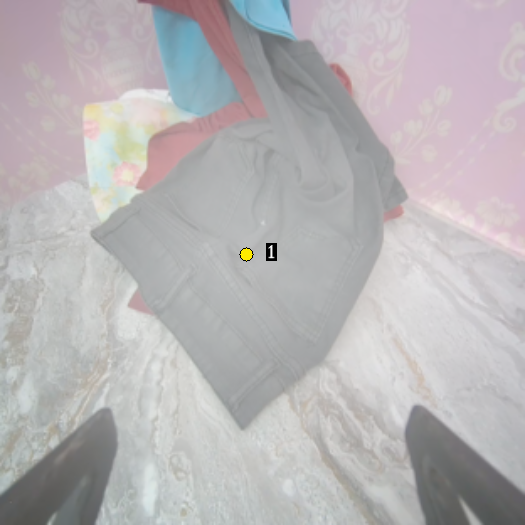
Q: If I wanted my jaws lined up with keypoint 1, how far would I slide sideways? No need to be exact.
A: 0.01 m to the left.
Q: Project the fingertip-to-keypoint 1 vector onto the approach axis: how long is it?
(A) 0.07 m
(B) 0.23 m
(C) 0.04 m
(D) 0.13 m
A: B
